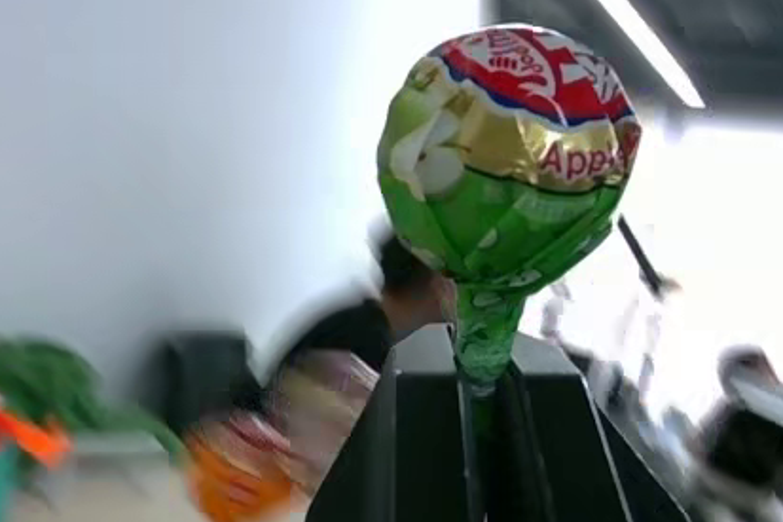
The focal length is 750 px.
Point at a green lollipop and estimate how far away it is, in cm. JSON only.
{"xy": [509, 156], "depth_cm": 7.0}
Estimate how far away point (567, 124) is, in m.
0.072
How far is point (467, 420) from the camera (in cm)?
7.0
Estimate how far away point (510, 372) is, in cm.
8.0
